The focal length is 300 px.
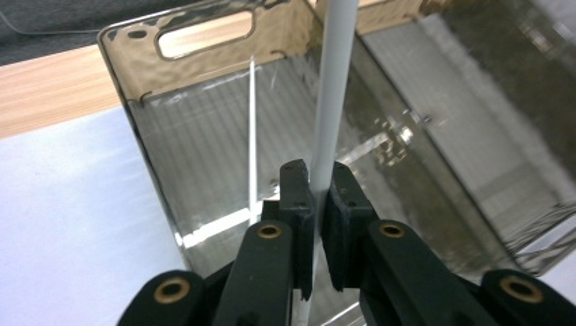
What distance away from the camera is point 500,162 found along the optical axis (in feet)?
0.938

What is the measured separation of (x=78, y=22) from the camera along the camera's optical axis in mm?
1127

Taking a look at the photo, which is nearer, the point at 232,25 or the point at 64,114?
the point at 232,25

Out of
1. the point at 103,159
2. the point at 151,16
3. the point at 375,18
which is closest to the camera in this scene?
the point at 151,16

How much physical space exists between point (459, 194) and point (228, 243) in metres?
0.164

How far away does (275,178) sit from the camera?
252 mm

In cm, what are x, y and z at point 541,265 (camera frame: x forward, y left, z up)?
(17.8, -15.4, -6.2)

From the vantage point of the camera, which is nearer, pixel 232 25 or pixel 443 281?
pixel 443 281

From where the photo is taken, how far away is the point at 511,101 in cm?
29.5

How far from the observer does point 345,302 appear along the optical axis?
0.726ft

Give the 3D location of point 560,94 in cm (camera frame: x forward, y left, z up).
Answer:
(25.5, -23.7, 6.0)

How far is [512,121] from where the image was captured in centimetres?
30.2

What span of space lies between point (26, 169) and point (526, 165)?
446 mm

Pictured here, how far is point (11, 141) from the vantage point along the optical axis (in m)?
0.237

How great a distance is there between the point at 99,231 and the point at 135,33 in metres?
0.150

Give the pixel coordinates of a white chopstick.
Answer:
[336,87]

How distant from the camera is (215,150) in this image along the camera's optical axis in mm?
255

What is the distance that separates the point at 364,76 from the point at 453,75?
0.528ft
